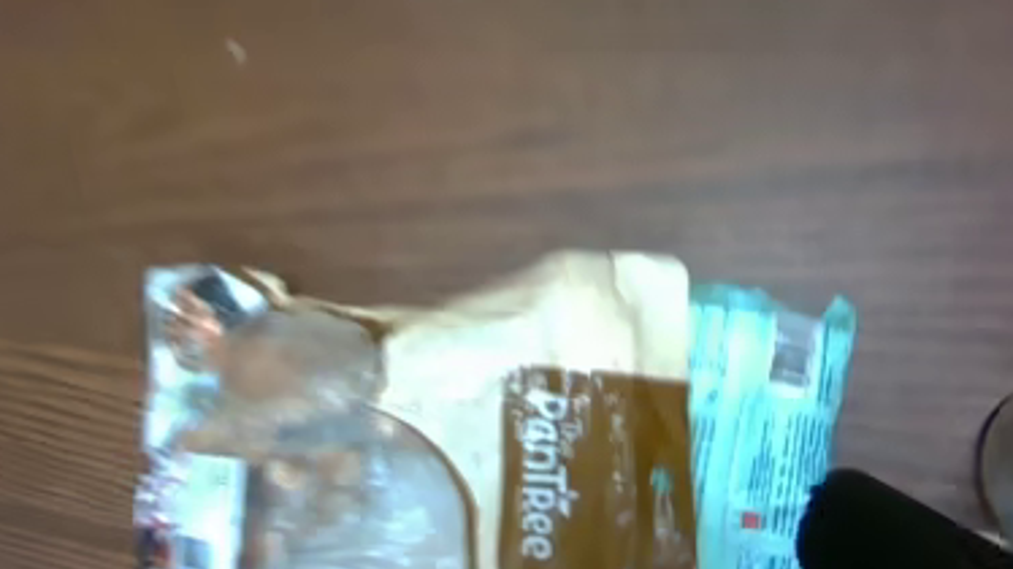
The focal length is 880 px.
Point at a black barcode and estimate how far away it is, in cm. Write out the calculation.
Position in the image: (792, 340)
Opposite edges: (790, 385), (797, 317)
Size in pixels = sqrt((797 - 790)^2 + (385 - 317)^2) = 68 px
Physical size: about 2.4 cm
Distance from the camera = focal length * physical size / size in pixels = 880 * 2.4 / 68 = 31.1 cm
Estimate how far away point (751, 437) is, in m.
0.299
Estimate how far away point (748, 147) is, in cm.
35.2
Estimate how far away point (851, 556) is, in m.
0.086
